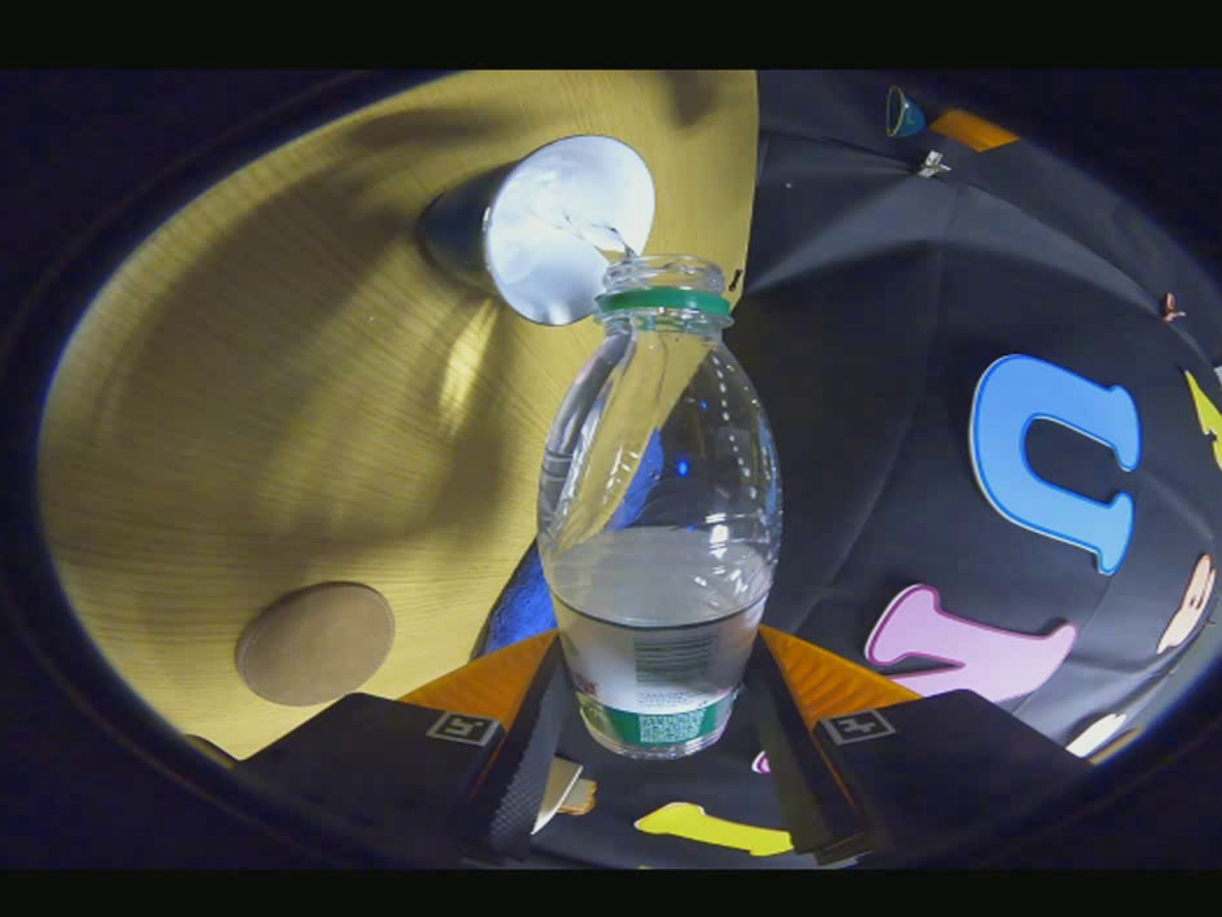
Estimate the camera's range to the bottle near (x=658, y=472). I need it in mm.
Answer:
Approximately 90 millimeters
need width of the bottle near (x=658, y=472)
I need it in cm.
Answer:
Approximately 5.9 centimeters
